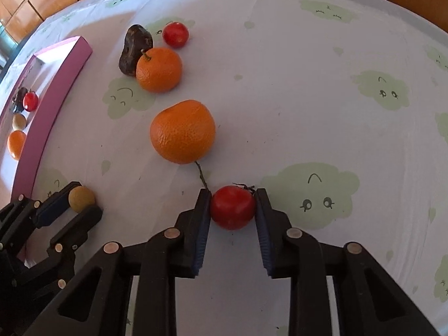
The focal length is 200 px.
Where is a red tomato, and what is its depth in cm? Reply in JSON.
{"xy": [233, 208], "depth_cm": 10.4}
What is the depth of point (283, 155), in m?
0.134
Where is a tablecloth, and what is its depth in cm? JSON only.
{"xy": [335, 95], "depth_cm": 14.6}
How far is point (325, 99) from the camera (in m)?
0.146
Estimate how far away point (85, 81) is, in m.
0.190
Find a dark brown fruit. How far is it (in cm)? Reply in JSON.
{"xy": [134, 49], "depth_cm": 15.0}
